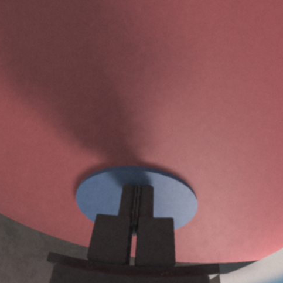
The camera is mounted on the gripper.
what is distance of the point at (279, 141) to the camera In camera coordinates, the point at (279, 141) has a depth of 9.6 cm.
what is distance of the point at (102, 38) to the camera In camera coordinates, the point at (102, 38) has a depth of 7.0 cm.
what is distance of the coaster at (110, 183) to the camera In camera coordinates, the coaster at (110, 183) has a depth of 12.1 cm.
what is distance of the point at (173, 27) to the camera In camera coordinates, the point at (173, 27) has a depth of 6.5 cm.
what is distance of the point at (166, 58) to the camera In camera coordinates, the point at (166, 58) has a depth of 7.4 cm.
